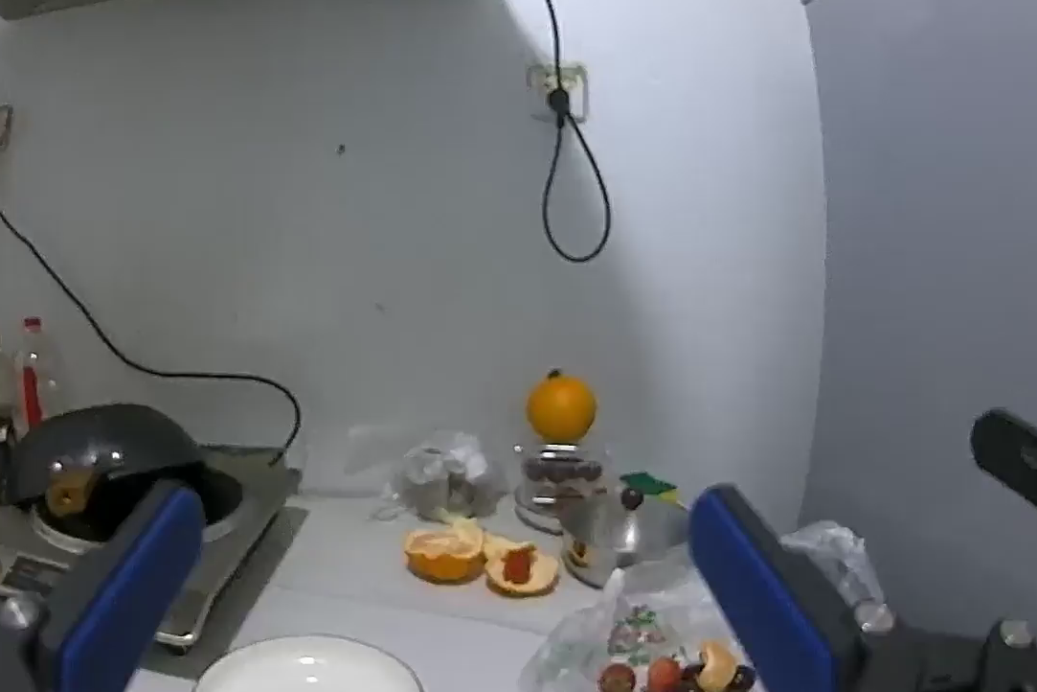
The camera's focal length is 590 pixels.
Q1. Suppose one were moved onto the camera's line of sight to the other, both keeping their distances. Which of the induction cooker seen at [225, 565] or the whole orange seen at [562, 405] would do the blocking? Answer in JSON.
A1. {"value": "the induction cooker"}

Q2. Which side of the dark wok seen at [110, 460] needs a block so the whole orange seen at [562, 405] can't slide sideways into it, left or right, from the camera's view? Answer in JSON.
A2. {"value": "right"}

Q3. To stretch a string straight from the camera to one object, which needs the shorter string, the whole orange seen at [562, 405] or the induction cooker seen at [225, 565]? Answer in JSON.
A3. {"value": "the induction cooker"}

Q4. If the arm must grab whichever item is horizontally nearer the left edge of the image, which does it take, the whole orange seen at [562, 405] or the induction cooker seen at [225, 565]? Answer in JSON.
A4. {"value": "the induction cooker"}

